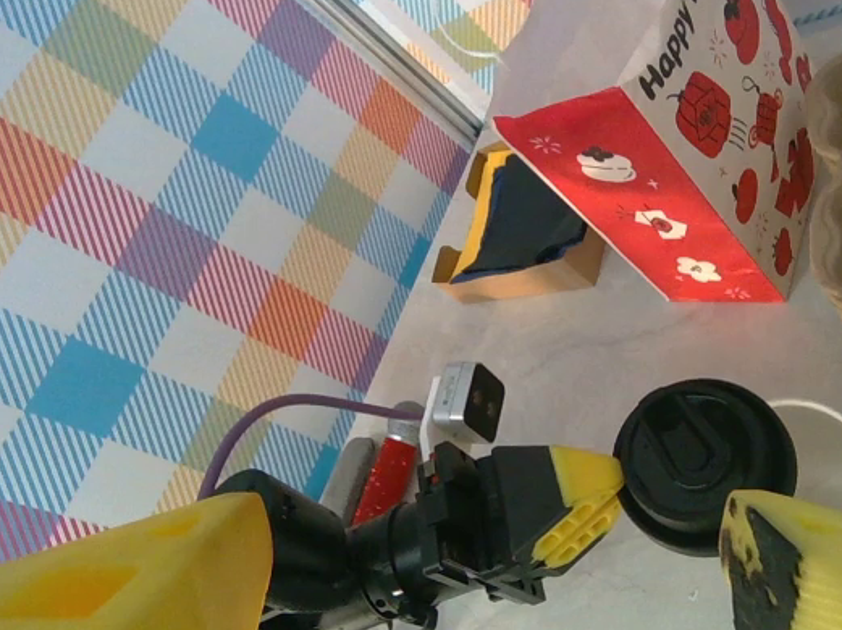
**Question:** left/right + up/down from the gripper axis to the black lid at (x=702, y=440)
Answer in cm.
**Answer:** 10.4 cm to the right; 13.1 cm down

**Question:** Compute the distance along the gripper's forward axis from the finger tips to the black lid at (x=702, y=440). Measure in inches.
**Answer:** 6.9 in

